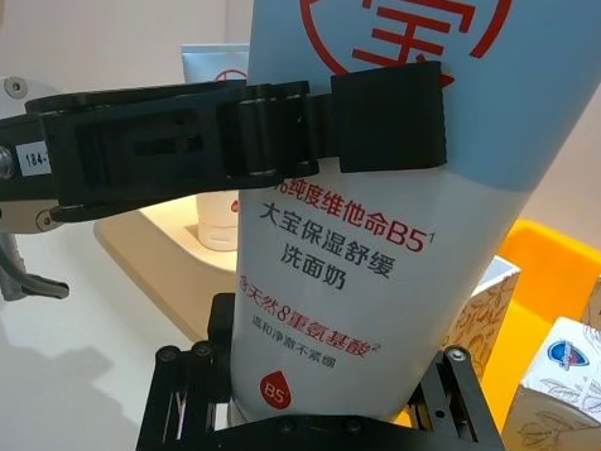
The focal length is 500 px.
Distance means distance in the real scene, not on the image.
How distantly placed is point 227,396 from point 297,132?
84 millimetres

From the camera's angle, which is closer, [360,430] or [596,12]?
[596,12]

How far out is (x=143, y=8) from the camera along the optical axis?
2.306 feet

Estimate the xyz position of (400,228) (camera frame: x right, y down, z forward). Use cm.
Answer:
(1.9, 0.0, 9.4)

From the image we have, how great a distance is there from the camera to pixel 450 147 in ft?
0.278

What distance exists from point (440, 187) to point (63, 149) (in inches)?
2.77

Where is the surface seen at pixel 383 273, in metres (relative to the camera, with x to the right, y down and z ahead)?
(0.016, 0.009, 0.100)

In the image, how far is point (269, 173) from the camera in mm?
90

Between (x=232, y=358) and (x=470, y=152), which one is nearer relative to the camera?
(x=470, y=152)

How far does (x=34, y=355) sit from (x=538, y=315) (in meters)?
0.373

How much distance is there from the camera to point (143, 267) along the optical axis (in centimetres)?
37.5

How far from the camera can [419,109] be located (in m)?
0.080

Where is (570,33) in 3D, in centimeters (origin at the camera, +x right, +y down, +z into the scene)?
(3.9, -2.8, 7.3)

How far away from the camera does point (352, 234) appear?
98 mm

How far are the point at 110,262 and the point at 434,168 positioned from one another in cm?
36.9

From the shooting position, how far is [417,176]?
3.49 inches

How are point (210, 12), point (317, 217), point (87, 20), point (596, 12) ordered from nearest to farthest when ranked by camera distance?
point (596, 12) → point (317, 217) → point (87, 20) → point (210, 12)

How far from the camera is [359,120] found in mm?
84

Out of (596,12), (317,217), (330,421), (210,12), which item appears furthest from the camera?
(210,12)

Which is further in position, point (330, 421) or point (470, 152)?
point (330, 421)

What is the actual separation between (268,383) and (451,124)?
79mm

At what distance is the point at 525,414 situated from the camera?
213mm

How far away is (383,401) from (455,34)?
8.6 cm
